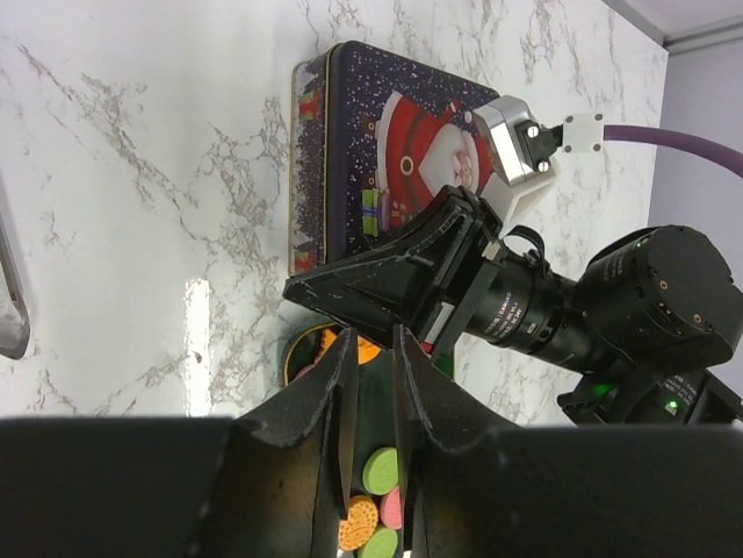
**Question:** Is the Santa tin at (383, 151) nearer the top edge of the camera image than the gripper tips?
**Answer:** yep

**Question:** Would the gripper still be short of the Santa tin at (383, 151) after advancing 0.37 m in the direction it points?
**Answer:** nope

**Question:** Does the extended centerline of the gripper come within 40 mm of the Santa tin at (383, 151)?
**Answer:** nope

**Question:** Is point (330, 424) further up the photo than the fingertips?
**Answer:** nope

